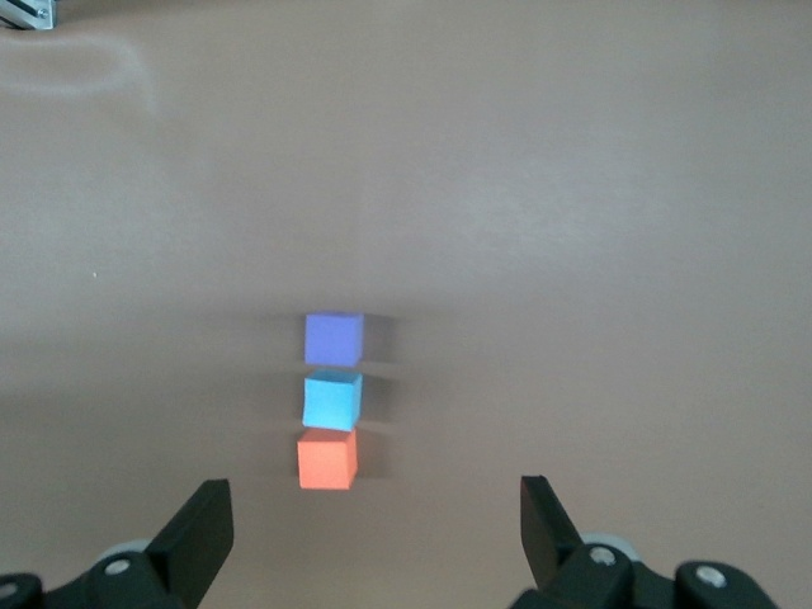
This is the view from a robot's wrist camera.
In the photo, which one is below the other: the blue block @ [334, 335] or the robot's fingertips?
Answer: The robot's fingertips.
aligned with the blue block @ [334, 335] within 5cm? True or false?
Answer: False.
